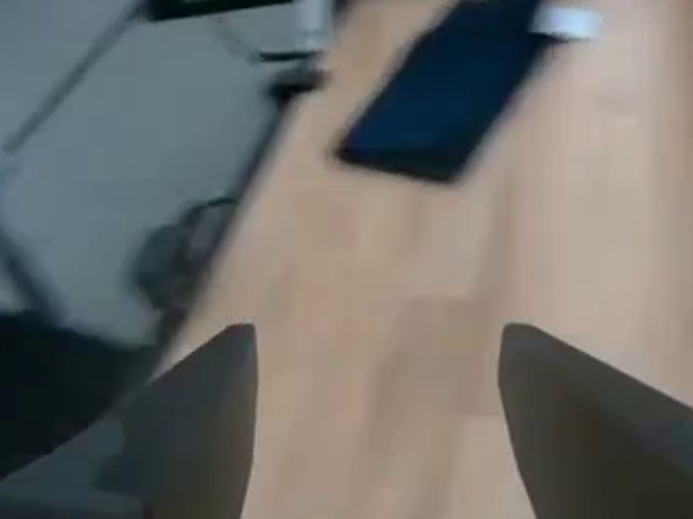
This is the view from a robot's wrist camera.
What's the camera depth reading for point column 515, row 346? 4.1 in.
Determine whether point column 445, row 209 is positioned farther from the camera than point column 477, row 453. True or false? True.
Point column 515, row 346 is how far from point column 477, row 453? 11.2 in.
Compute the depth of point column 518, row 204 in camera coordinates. 18.9 in.
